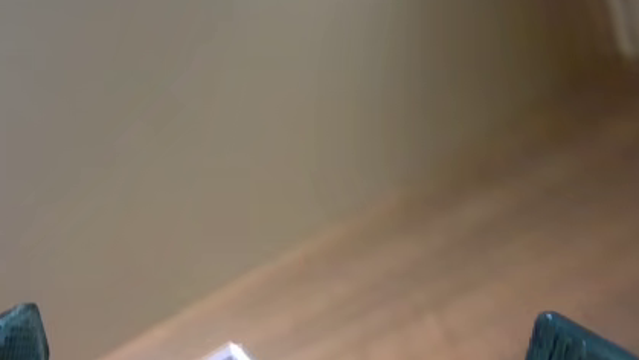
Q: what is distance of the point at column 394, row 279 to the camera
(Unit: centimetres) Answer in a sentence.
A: The range from the camera to the point at column 394, row 279 is 69.9 centimetres.
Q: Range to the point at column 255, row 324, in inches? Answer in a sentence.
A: The z-distance from the camera to the point at column 255, row 324 is 30.6 inches.
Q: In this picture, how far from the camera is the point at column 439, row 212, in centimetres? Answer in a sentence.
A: Measured from the camera, the point at column 439, row 212 is 76.1 centimetres away.
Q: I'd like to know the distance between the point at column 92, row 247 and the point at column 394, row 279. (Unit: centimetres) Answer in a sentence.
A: The direct distance between the point at column 92, row 247 and the point at column 394, row 279 works out to 50.2 centimetres.
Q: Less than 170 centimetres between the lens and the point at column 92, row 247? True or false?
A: True
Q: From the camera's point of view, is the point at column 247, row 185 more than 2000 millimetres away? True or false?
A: False
